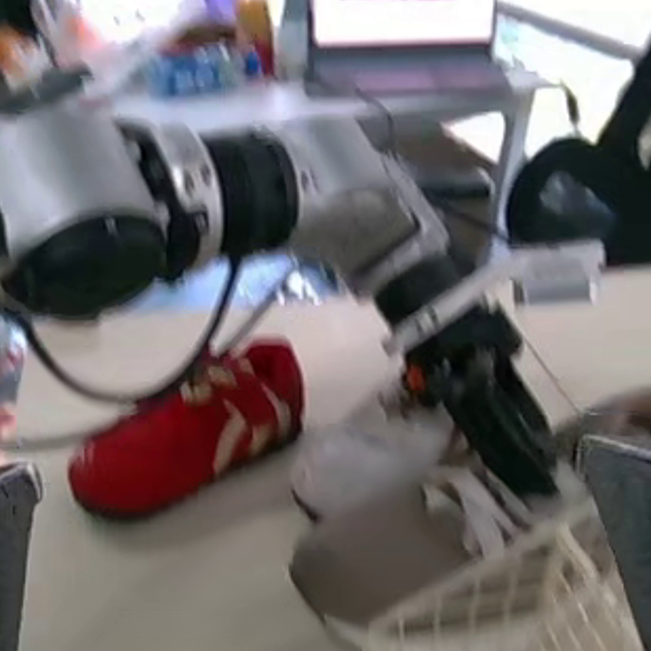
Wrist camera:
Q1. How wide is the red shoe seen at (241, 407) where the fingers would close on it in metres? Number only.
A1. 0.057

Q2. i need the depth for the red shoe seen at (241, 407)
Answer in metres. Number only.
A2. 0.484

